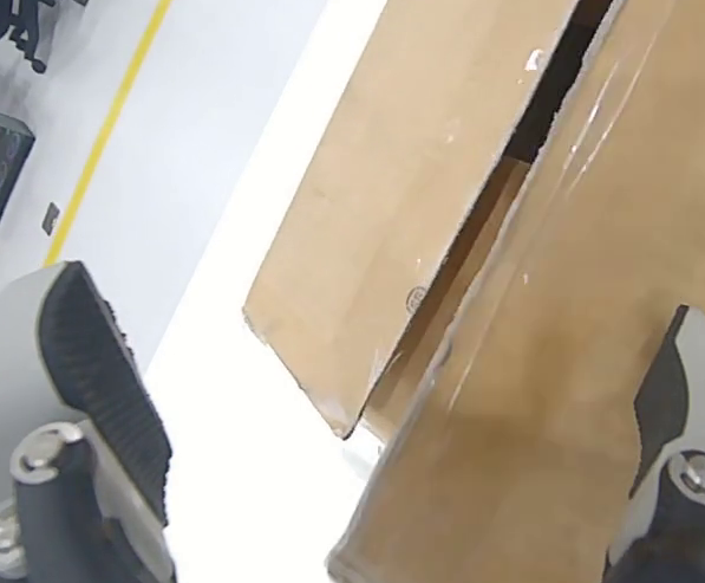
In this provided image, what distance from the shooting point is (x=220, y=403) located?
545 mm

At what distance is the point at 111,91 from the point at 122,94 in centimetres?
8.7

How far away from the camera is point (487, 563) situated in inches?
5.24

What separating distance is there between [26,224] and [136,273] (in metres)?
0.98

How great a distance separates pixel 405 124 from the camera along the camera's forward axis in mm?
231

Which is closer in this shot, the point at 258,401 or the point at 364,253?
the point at 364,253

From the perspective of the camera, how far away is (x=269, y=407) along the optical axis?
19.80 inches

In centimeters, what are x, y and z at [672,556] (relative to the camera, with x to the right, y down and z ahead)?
(4.1, 3.4, 7.0)

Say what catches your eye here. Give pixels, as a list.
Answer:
- table (309, 124)

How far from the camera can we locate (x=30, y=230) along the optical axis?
2456 mm

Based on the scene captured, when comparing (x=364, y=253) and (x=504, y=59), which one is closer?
(x=504, y=59)

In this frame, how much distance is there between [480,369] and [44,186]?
2722 millimetres

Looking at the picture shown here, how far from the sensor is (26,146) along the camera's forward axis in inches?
104.36

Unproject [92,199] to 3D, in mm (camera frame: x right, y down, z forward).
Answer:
(-978, -347, 2158)

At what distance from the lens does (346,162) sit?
0.26 meters

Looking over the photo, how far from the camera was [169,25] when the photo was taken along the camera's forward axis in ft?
6.77

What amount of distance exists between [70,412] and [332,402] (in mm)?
138

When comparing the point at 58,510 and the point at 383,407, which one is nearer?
the point at 58,510
